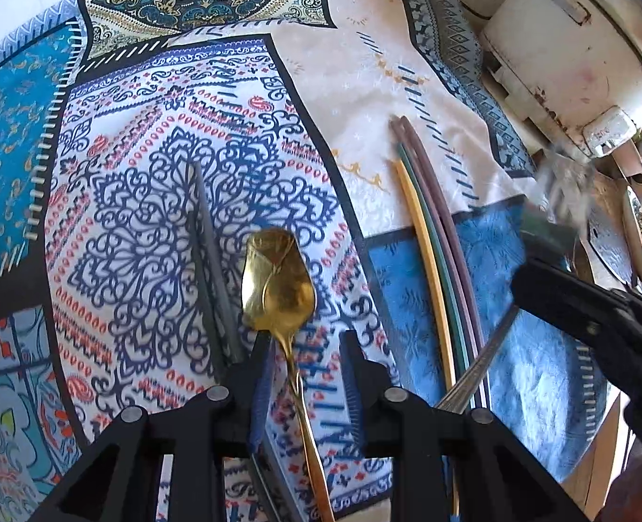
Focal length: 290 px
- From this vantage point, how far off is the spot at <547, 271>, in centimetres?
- 7.9 centimetres
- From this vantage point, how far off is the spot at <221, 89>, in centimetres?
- 16.0 centimetres
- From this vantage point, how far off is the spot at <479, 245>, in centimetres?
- 17.3 centimetres
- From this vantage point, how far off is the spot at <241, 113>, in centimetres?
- 15.8 centimetres
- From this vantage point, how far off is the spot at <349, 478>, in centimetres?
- 11.5 centimetres
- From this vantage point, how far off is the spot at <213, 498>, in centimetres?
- 4.1 centimetres
